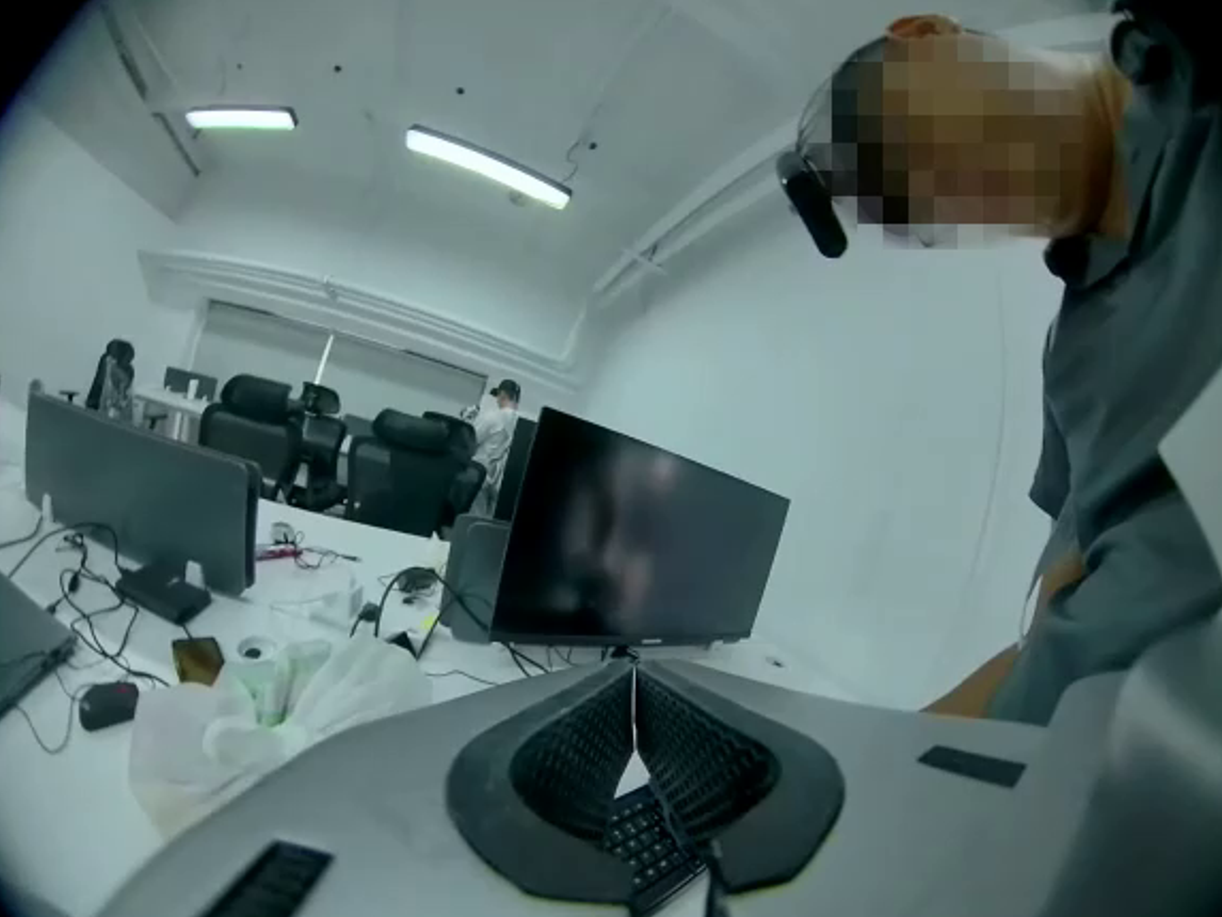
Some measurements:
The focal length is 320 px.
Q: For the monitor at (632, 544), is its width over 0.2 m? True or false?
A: true
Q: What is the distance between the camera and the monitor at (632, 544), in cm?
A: 53.8 cm
